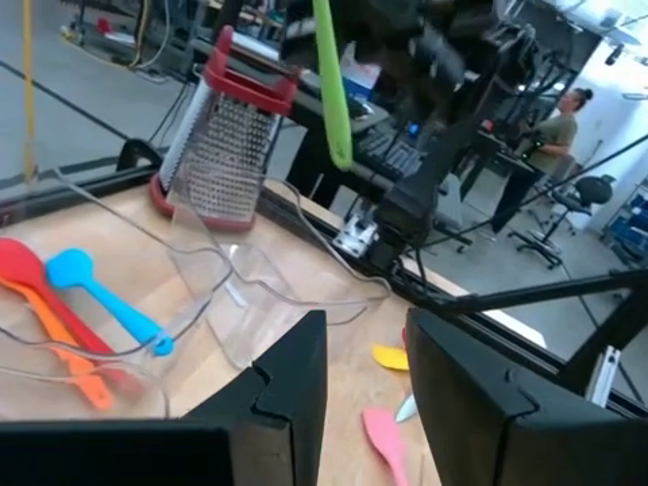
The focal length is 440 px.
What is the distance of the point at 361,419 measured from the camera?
0.45 meters

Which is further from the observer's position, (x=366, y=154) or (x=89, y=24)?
(x=89, y=24)

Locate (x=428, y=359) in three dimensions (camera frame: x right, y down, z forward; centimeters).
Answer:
(2.1, 2.4, 8.8)

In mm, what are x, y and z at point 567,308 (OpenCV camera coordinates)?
(2130, 573, 3798)

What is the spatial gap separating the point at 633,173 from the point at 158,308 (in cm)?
581.1

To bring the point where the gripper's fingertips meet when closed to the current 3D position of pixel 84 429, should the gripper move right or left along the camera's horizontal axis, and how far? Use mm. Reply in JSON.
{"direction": "left", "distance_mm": 29}

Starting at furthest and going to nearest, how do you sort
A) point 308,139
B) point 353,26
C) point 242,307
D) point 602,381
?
1. point 308,139
2. point 602,381
3. point 242,307
4. point 353,26

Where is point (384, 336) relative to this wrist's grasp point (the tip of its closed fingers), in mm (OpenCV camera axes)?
(73, 109, 489)

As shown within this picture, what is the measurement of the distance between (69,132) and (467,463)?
3.14 m

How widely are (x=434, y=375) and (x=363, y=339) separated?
1.630 ft

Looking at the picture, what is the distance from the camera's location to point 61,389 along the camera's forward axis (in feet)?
1.07

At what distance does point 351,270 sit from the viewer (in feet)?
2.37

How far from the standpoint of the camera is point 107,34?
4470mm

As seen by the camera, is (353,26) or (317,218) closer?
(353,26)

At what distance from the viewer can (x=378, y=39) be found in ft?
1.03

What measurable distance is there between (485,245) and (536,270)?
1.963 feet

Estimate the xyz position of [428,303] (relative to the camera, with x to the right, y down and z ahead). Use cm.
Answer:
(17.1, 9.8, 71.3)

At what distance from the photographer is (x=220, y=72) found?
0.54 meters

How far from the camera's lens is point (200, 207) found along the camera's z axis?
60.6 centimetres

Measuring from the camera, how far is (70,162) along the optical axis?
240.3 centimetres

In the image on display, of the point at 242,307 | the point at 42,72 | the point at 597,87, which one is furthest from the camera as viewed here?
the point at 597,87

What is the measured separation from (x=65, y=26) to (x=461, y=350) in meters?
5.66

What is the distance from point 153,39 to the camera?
456.9cm

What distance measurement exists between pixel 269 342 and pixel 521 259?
4.42 metres

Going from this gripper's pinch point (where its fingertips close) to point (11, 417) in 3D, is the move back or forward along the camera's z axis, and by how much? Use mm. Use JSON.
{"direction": "forward", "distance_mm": 186}

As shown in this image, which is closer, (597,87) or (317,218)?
(317,218)

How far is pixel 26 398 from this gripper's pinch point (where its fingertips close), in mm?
315
